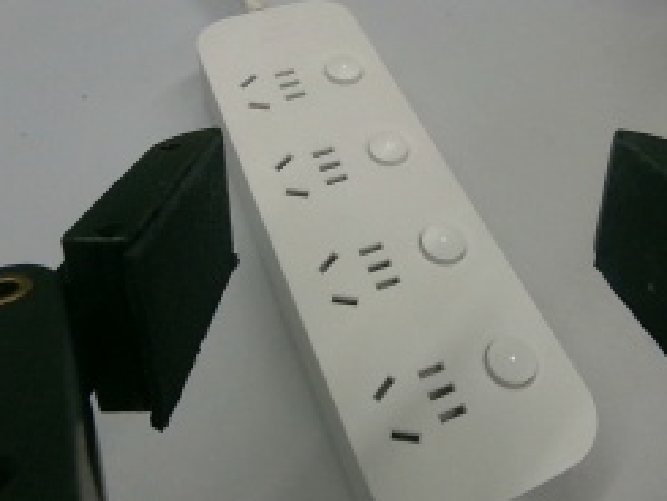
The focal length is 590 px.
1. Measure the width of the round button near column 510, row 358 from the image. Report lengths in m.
0.015 m
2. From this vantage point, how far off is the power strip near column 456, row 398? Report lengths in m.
0.162 m
